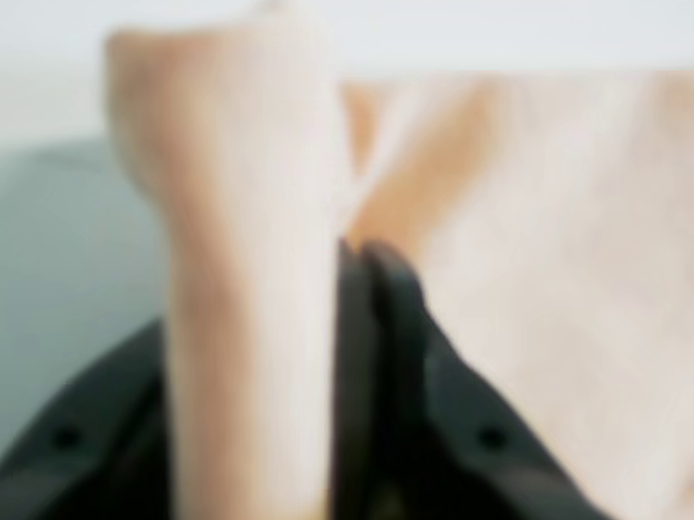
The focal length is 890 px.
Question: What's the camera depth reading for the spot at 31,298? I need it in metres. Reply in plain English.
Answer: About 0.121 meters.

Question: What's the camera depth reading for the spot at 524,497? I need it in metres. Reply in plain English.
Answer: About 0.078 meters.

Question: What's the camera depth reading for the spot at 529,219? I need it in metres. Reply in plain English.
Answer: About 0.147 meters.

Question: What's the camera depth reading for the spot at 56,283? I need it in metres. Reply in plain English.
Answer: About 0.122 meters.

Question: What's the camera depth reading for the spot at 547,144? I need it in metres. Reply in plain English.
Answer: About 0.151 meters.

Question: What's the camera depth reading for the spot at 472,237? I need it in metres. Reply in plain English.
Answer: About 0.143 meters.

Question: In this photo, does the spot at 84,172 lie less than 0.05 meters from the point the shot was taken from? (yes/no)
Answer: no

